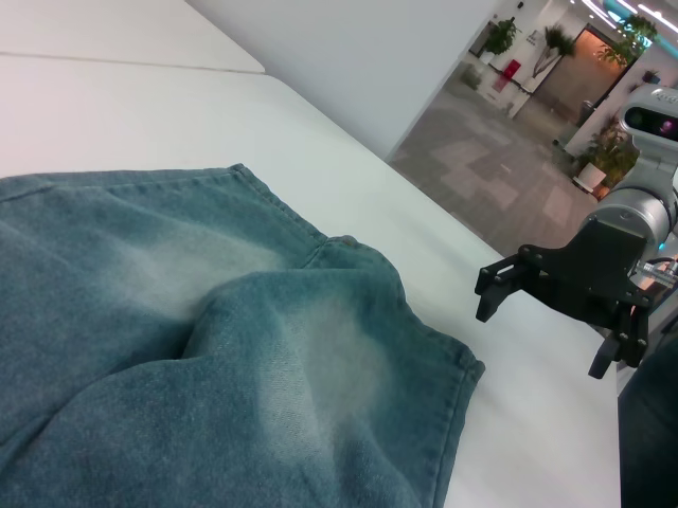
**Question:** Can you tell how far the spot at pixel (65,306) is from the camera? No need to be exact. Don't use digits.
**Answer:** thirteen inches

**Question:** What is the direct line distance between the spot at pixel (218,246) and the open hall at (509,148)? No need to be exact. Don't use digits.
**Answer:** two hundred twenty-one inches

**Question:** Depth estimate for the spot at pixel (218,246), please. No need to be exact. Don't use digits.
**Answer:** eighteen inches

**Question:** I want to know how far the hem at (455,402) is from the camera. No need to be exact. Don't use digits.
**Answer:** eighteen inches

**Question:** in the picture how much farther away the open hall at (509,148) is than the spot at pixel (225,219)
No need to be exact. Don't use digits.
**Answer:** two hundred seven inches

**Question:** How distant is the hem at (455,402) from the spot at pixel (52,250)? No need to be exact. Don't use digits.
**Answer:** eleven inches

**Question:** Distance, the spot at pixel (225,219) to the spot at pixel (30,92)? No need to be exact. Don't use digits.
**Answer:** seven inches

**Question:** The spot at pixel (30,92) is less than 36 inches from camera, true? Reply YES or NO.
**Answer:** YES

